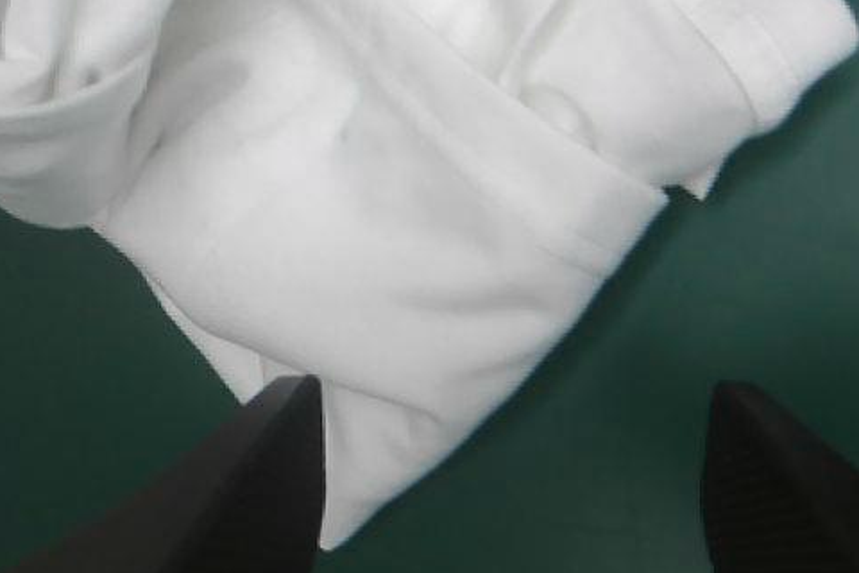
wrist camera: gripper needs up or down to point at the sleeve hem @ <768, 8>? Return JSON. Answer: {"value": "up"}
how far left-right is the sleeve hem @ <768, 8> relative to the hand
[centimetres] Return JSON. Use signs: + is right. Answer: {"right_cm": 5.0}
In the direction the gripper is pointing, how far off is the sleeve hem @ <768, 8> (centimetres)? Return JSON. Answer: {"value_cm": 7.4}
